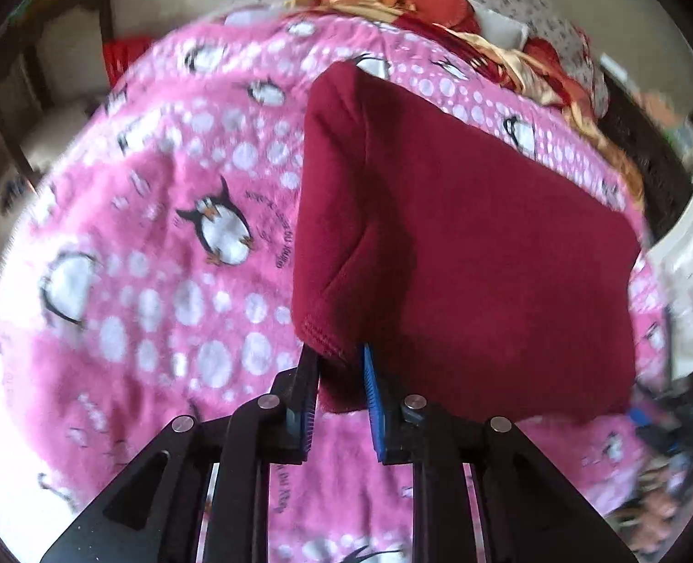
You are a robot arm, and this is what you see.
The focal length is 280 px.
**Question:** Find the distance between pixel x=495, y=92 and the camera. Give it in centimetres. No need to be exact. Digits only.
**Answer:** 26

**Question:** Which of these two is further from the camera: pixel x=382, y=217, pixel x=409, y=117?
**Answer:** pixel x=409, y=117

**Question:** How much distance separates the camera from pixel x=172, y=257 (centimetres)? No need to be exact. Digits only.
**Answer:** 14

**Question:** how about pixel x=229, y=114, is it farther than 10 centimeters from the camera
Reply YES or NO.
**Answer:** YES

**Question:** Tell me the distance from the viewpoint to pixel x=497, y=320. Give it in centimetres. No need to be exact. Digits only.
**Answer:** 15

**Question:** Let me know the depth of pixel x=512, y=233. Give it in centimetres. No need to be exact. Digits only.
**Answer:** 17

